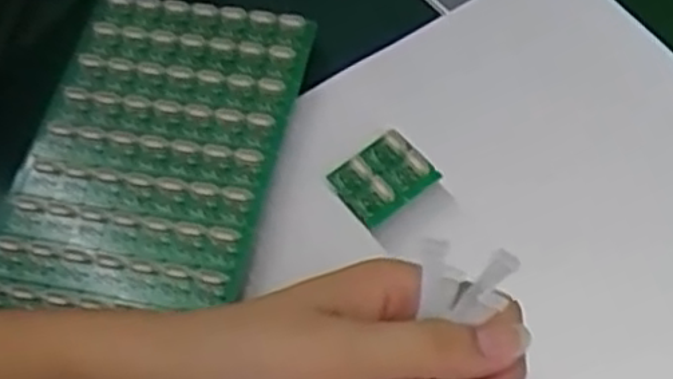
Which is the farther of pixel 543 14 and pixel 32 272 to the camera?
pixel 543 14

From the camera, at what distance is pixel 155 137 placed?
42.5cm

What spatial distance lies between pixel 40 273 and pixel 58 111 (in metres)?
0.089

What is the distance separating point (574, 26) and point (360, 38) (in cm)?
13.1

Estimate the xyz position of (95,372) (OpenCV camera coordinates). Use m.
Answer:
(-0.081, 0.062, 0.295)

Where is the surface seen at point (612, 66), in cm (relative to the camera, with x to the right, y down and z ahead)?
(14.2, -6.3, 43.3)

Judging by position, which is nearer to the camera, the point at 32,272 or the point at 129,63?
the point at 32,272

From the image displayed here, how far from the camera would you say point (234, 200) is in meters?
0.403

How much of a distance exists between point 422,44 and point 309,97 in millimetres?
67

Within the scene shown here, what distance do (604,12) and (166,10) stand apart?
0.232m

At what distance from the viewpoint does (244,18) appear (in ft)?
1.497

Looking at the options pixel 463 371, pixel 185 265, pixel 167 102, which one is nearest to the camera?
pixel 463 371

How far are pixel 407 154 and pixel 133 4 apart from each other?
0.580 feet

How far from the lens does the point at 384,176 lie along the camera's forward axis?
0.405 metres

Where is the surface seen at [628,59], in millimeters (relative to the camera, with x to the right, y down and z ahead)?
(150, -67, 432)

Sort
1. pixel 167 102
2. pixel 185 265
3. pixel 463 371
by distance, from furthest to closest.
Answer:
pixel 167 102
pixel 185 265
pixel 463 371

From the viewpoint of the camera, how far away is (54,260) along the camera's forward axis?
0.395m

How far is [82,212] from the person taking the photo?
16.13 inches

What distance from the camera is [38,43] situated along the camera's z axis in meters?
0.461

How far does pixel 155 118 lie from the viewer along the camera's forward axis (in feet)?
1.416

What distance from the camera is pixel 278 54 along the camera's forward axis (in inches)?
17.50

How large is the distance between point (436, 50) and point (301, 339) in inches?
8.83

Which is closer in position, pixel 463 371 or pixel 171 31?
pixel 463 371
